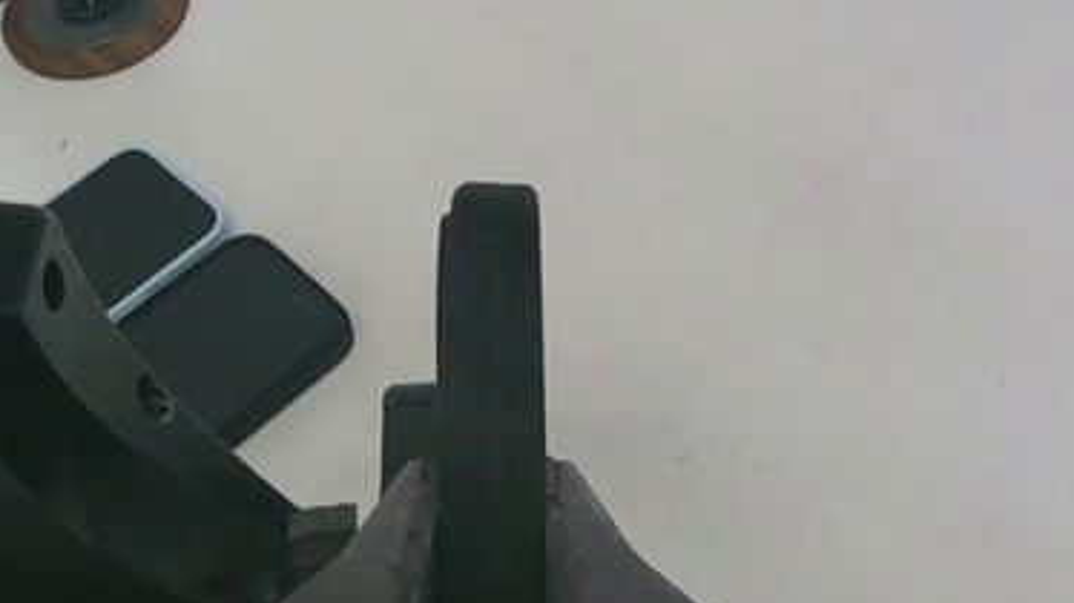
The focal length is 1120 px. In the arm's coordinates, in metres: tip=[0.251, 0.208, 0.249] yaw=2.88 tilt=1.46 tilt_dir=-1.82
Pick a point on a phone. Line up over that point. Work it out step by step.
Phone: pixel (495, 314)
Going straight down, the gripper lands at: (492, 489)
Error right in the image ≈ 0.002 m
Error up in the image ≈ 0.007 m
Image right, in the arm's axes = (cos(yaw), sin(yaw)) = (cos(2.88), sin(2.88)) = (-0.966, 0.259)
Image up, in the arm's axes = (-sin(yaw), cos(yaw)) = (-0.259, -0.966)
Move = error right × image right + error up × image up = 0.002 × (-0.966, 0.259) + 0.007 × (-0.259, -0.966) = (-0.004, -0.006) m
New position = tip + move = (0.251, 0.208) + (-0.004, -0.006) = (0.247, 0.202) m
Length of the move = √((-0.004)² + (-0.006)²) = 0.007 m
Lined up before moving (within 0.02 m)? 0.007 < 0.02, so yes
